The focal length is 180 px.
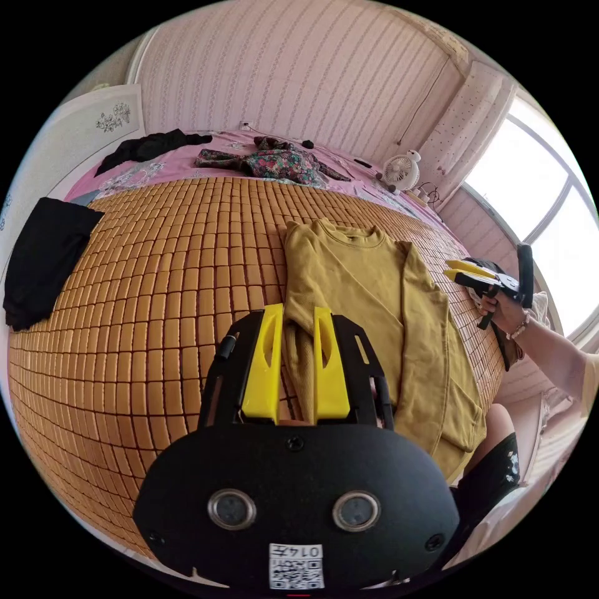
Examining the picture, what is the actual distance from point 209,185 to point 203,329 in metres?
0.36

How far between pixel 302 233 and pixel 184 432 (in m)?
0.30

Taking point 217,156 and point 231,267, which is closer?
point 231,267

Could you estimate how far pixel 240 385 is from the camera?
6.7cm

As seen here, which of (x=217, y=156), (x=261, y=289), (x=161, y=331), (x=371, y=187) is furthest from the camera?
(x=371, y=187)

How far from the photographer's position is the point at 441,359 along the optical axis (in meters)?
0.24

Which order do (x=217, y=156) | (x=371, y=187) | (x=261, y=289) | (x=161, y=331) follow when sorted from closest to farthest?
1. (x=161, y=331)
2. (x=261, y=289)
3. (x=217, y=156)
4. (x=371, y=187)

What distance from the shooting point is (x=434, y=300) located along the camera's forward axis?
1.078ft

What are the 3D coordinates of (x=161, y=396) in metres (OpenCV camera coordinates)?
(-0.140, 0.091, 0.125)

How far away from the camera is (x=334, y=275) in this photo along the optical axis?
0.838 ft

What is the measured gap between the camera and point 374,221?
1.463 ft

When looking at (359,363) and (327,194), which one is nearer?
(359,363)

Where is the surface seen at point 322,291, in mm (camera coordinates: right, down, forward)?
(26, -18, 230)

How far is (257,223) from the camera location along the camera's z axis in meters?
0.29

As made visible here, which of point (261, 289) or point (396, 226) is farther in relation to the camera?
point (396, 226)

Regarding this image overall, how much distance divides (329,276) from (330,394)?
0.20 meters

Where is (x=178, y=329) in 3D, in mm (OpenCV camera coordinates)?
(-138, 27, 166)

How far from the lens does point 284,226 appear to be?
30.5 cm

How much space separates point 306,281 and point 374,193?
2.226 ft

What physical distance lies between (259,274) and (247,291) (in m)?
0.03

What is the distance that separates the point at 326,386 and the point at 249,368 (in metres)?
0.04

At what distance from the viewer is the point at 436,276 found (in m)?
0.41

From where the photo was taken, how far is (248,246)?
251 mm
